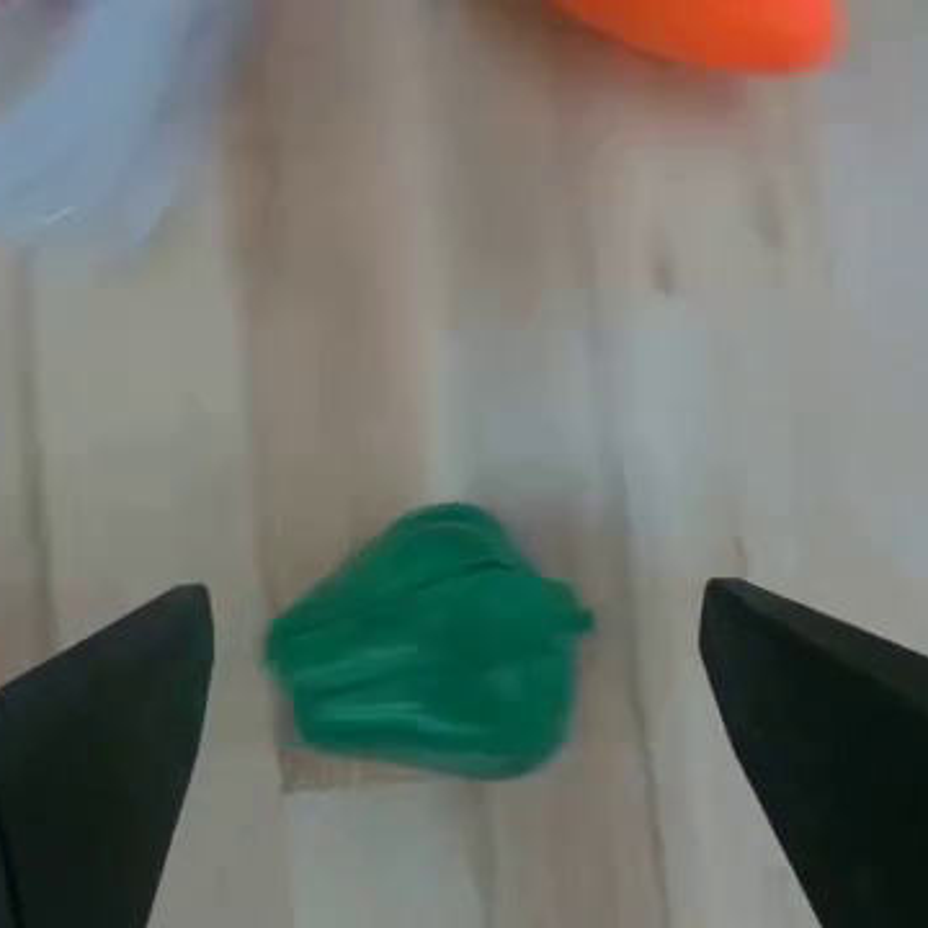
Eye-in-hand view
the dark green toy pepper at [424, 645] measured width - 5 centimeters
